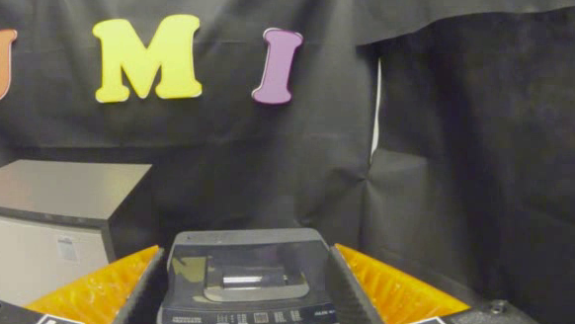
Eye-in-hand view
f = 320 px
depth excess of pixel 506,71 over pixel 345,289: 424 millimetres
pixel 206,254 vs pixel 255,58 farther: pixel 255,58
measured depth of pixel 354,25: 1019 millimetres
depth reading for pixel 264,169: 1127 millimetres
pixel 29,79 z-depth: 783 millimetres
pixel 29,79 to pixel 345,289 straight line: 1176 millimetres
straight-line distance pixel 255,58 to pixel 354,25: 385 millimetres
